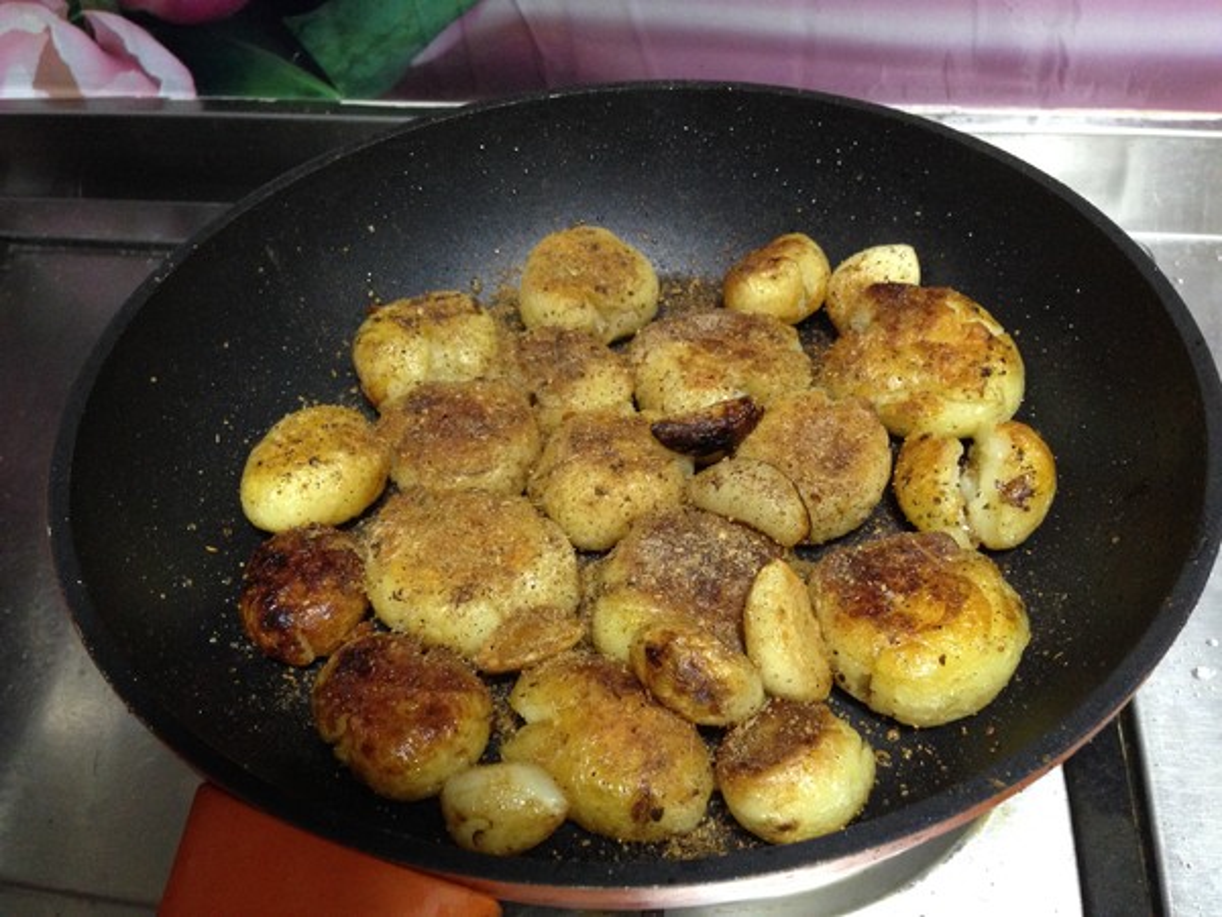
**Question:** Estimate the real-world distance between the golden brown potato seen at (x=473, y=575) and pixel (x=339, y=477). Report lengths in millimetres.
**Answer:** ~46mm.

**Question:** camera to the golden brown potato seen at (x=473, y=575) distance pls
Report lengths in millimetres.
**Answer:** ~390mm.

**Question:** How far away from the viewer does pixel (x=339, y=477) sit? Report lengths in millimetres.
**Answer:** ~412mm.

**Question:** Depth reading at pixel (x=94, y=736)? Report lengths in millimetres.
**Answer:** ~432mm.

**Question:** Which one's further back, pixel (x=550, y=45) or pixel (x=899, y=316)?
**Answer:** Pixel (x=550, y=45).

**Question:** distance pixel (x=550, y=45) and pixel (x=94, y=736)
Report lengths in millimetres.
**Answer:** ~237mm.

